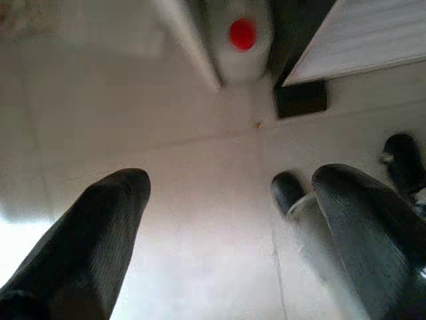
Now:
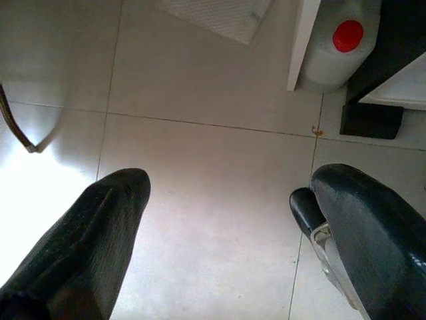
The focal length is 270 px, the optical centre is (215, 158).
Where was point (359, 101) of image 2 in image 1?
[283, 85]
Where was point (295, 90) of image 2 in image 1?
[223, 89]
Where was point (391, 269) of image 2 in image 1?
on the gripper
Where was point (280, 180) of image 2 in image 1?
[236, 180]
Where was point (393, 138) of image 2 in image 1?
[326, 108]
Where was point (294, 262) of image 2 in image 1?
[272, 255]
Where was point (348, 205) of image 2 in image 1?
on the gripper
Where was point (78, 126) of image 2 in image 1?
[17, 189]
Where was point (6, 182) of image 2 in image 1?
out of view
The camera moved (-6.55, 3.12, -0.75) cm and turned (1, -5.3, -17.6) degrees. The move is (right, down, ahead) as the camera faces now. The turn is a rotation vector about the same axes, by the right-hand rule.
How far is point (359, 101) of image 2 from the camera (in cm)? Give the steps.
Same point in image 1: (283, 85)
Lens distortion: small
With the camera's turn undone = (283, 85) rotated by (-1, 5.3, 17.6) degrees = (329, 116)
Shift in x = 329 - 359 = -30 px
Pixels from centre = 329 - 215 = 114 px
Depth = (focal length * move right - pixels from centre * move ahead) / shift = (270 * (-6.55) - 114 * (-0.75)) / (-30) = (-1768.5 - (-85.5)) / (-30) = -1683 / (-30) = 56.1 cm
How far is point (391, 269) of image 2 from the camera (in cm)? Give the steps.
Same point in image 1: it moves with the camera, so can't triangulate
Depth by eye ≈ 6.1 cm
